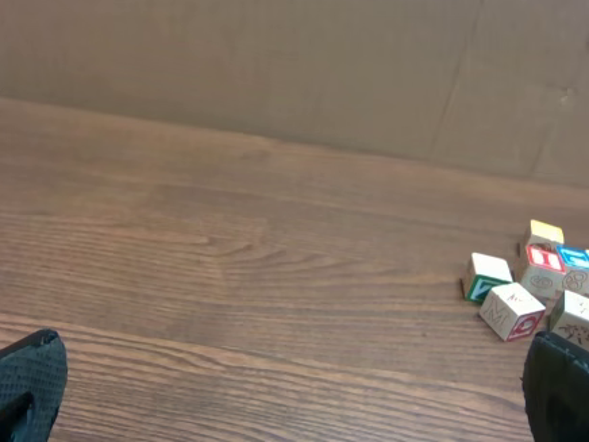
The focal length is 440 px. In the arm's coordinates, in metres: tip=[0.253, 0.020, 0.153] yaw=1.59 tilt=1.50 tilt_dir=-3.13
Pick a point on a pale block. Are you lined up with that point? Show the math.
Pale block: pixel (578, 315)
Spot straight below the gripper: below the image
Gap right in the image ≈ 0.242 m
Gap up in the image ≈ 0.178 m
Image right, in the arm's axes = (cos(yaw), sin(yaw)) = (cos(1.59), sin(1.59)) = (-0.019, 1.000)
Image up, in the arm's axes = (-sin(yaw), cos(yaw)) = (-1.000, -0.019)
Move = gap right * image right + gap up * image up = 0.242 * (-0.019, 1.000) + 0.178 * (-1.000, -0.019) = (-0.183, 0.239) m
New position = tip + move = (0.253, 0.020) + (-0.183, 0.239) = (0.070, 0.259) m
Length of the move = sqrt((-0.183)^2 + 0.239^2) = 0.301 m
Lined up (within 0.02 m)? 0.301 >= 0.02, so no
